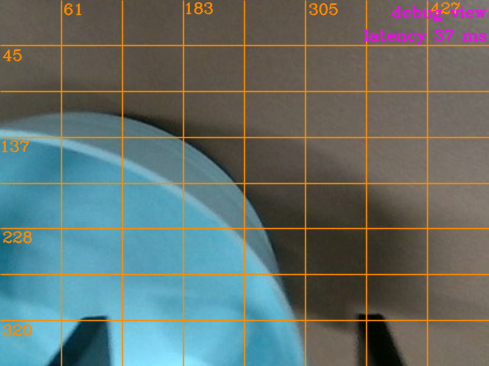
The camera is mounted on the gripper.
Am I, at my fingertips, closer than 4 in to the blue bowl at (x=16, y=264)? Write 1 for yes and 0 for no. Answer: 1
